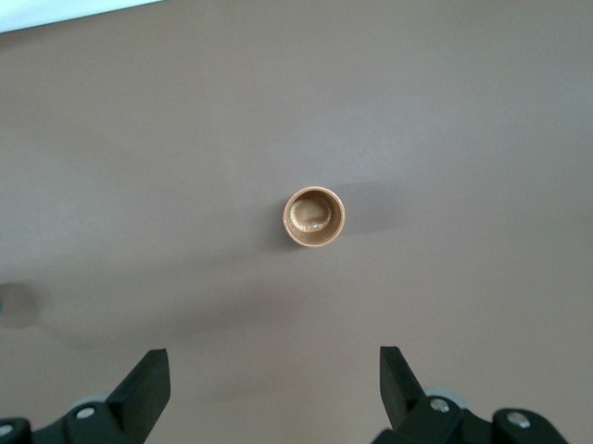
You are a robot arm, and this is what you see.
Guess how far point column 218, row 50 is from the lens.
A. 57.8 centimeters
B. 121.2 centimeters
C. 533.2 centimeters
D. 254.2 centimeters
A.
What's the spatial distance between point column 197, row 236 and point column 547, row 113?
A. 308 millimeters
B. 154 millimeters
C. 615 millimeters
C.
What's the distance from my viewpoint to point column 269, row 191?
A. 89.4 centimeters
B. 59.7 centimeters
B.
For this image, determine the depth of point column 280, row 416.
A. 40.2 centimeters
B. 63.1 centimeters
B.
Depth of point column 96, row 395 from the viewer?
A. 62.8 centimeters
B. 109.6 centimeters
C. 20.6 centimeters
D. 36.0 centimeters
A.
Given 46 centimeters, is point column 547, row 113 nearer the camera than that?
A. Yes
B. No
B.
